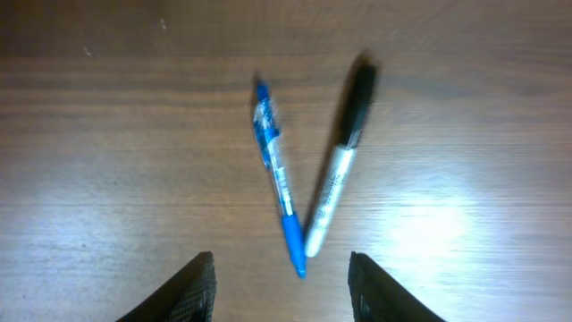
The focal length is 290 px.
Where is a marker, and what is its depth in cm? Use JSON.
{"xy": [358, 99], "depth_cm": 17.1}
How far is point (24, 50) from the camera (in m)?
0.182
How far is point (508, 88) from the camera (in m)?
0.170
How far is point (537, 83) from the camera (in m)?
0.168
